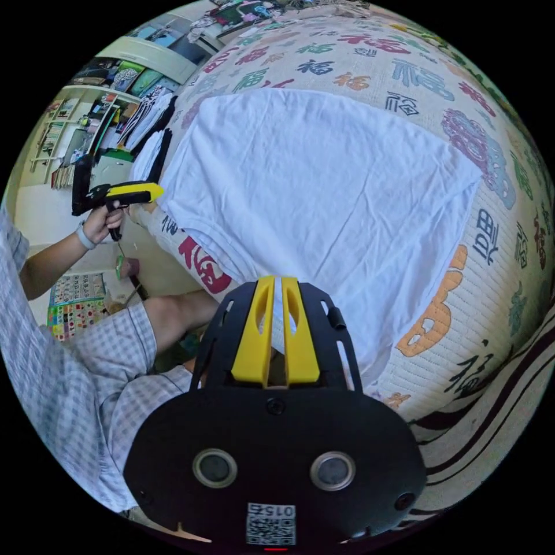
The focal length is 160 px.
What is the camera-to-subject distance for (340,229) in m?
0.184

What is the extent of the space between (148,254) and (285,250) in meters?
1.778

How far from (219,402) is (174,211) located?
41.6cm

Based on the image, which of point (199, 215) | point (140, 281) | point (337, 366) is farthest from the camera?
point (140, 281)

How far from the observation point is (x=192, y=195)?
0.295 m

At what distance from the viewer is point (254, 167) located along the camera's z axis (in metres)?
0.222

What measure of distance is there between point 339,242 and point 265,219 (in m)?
0.108

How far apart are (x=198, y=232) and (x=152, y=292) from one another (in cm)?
155.0

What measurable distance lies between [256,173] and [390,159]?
0.195 m

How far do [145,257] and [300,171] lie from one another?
187.6cm

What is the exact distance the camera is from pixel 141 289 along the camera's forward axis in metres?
1.425

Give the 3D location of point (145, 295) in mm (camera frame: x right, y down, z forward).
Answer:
(-1399, 145, 1397)

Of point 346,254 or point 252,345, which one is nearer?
point 252,345

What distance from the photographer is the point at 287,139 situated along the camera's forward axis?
0.193 m

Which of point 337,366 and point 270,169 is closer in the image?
point 337,366

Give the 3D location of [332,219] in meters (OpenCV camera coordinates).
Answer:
(0.069, -0.076, 0.186)

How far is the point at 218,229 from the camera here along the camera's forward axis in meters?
0.267

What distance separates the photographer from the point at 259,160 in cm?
21.7

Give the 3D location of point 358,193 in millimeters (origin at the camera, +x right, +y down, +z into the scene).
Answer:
(100, -108, 169)

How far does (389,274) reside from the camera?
16.3cm

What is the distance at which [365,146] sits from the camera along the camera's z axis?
0.152 m

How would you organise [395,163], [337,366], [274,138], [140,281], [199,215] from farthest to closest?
[140,281]
[199,215]
[274,138]
[395,163]
[337,366]
